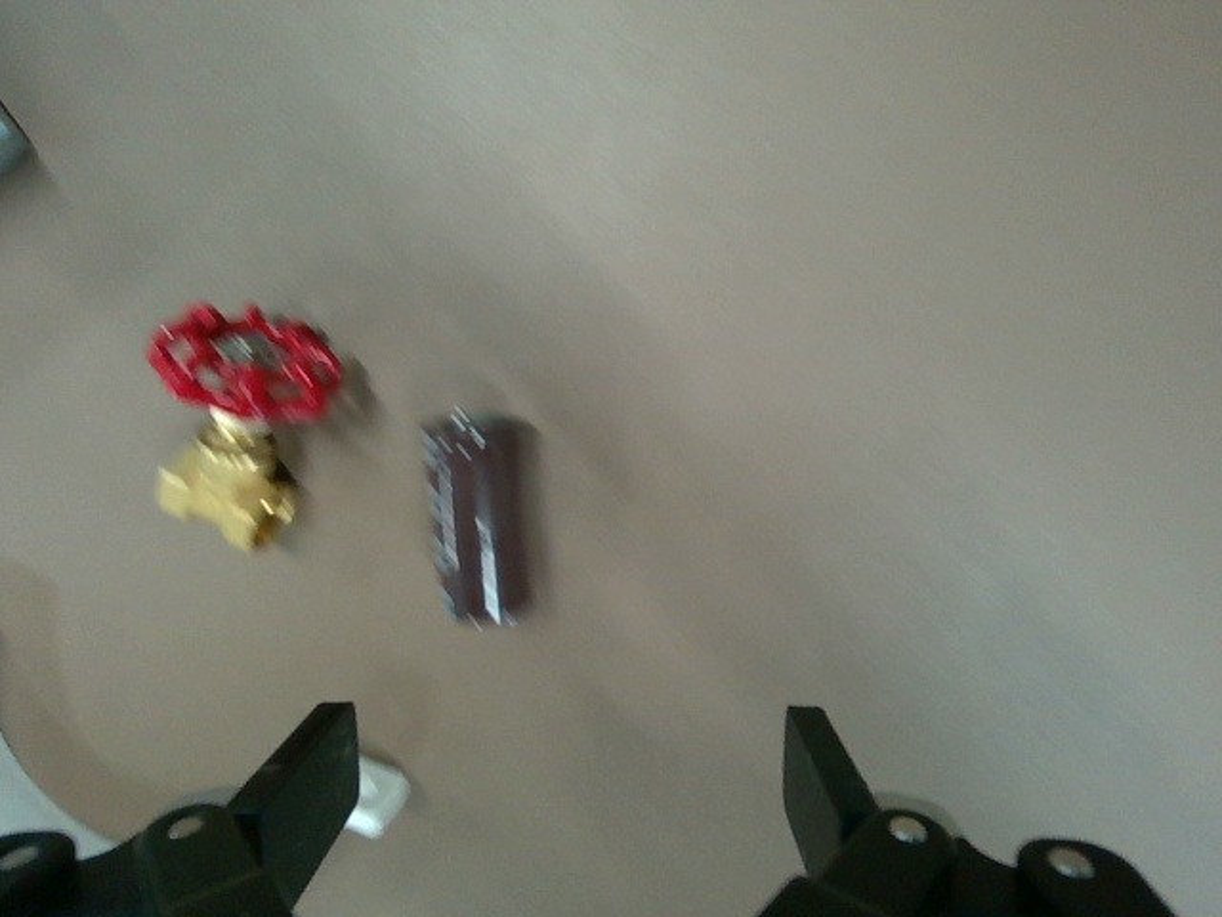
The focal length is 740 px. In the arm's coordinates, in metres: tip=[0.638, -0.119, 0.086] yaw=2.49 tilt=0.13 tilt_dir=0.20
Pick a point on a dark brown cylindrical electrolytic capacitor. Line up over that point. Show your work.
Dark brown cylindrical electrolytic capacitor: at (472, 453)
Where the gripper would land: (608, 601)
Offset right in the picture ~ -0.037 m
Offset up in the picture ~ 0.056 m
Picture right, in the arm's axes = (cos(yaw), sin(yaw)) = (cos(2.49), sin(2.49)) = (-0.795, 0.606)
Picture up, in the arm's axes = (-sin(yaw), cos(yaw)) = (-0.606, -0.795)
Move = offset right * picture right + offset up * picture up = -0.037 * (-0.795, 0.606) + 0.056 * (-0.606, -0.795) = (-0.005, -0.067) m
New position = tip + move = (0.638, -0.119) + (-0.005, -0.067) = (0.633, -0.186) m
Distance to move = sqrt((-0.005)**2 + (-0.067)**2) = 0.067 m
Lined up already (within 0.02 m)? 0.067 >= 0.02, so no
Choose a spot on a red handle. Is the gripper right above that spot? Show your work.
Red handle: at (256, 367)
Where the gripper would land: (608, 601)
Offset right in the picture ~ -0.094 m
Offset up in the picture ~ 0.083 m
Picture right, in the arm's axes = (cos(yaw), sin(yaw)) = (cos(2.49), sin(2.49)) = (-0.795, 0.606)
Picture up, in the arm's axes = (-sin(yaw), cos(yaw)) = (-0.606, -0.795)
Move = offset right * picture right + offset up * picture up = -0.094 * (-0.795, 0.606) + 0.083 * (-0.606, -0.795) = (0.024, -0.123) m
New position = tip + move = (0.638, -0.119) + (0.024, -0.123) = (0.662, -0.242) m
Distance to move = sqrt(0.024**2 + (-0.123)**2) = 0.125 m
Lined up (within 0.02 m)? 0.125 >= 0.02, so no
